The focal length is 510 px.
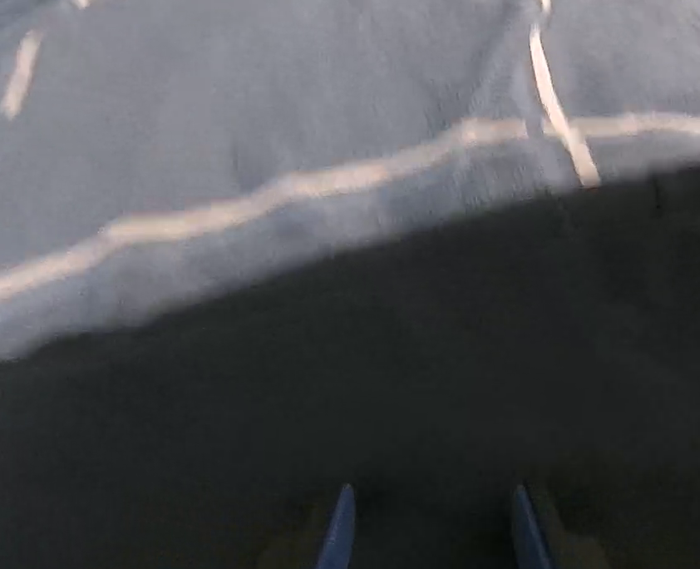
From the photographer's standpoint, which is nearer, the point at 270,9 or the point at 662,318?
the point at 662,318

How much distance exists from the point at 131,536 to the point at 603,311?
145mm

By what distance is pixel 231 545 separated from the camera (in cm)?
10.8

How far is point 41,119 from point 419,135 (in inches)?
8.12

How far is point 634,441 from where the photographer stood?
11.1 cm

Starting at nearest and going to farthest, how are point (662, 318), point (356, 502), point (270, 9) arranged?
point (356, 502) → point (662, 318) → point (270, 9)

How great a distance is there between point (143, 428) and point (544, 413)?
0.354ft

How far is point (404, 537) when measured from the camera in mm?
106

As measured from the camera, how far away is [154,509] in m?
0.116

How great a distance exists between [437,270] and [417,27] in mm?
141

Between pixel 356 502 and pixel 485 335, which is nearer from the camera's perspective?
pixel 356 502

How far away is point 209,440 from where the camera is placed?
0.411 ft

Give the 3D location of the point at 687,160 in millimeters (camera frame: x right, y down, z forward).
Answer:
(149, -63, 192)

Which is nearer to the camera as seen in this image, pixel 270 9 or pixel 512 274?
pixel 512 274

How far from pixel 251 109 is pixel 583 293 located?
0.502 feet

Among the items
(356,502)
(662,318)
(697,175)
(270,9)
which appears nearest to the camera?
(356,502)

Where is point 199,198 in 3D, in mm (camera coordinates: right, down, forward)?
(-59, -34, 192)

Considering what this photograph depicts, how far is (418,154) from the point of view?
0.192 metres

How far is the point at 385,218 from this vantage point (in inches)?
7.11

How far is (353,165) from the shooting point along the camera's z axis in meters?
0.193

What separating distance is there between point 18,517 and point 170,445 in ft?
0.189

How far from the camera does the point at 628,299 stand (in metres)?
0.138

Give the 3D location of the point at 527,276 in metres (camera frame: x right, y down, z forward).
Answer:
(0.053, -0.003, 0.148)
